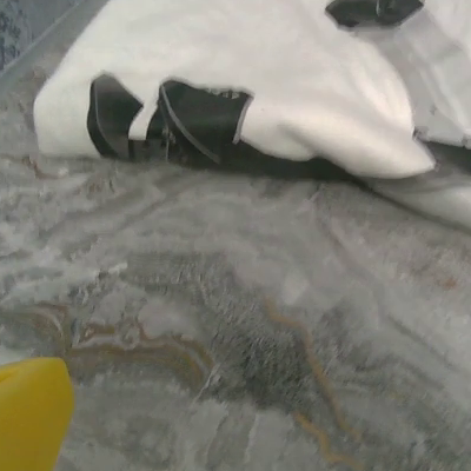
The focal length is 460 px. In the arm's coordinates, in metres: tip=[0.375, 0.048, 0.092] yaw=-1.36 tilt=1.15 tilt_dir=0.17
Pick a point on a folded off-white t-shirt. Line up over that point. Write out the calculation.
Folded off-white t-shirt: at (273, 70)
Going straight down, the gripper lands at: (275, 466)
Error right in the image ≈ -0.007 m
Error up in the image ≈ 0.154 m
Image right, in the arm's axes = (cos(yaw), sin(yaw)) = (cos(-1.36), sin(-1.36)) = (0.209, -0.978)
Image up, in the arm's axes = (-sin(yaw), cos(yaw)) = (0.978, 0.209)
Move = error right × image right + error up × image up = -0.007 × (0.209, -0.978) + 0.154 × (0.978, 0.209) = (0.149, 0.039) m
New position = tip + move = (0.375, 0.048) + (0.149, 0.039) = (0.524, 0.087) m
Length of the move = √(0.149² + 0.039²) = 0.154 m
Lined up already (within 0.02 m)? 0.154 ≥ 0.02, so no
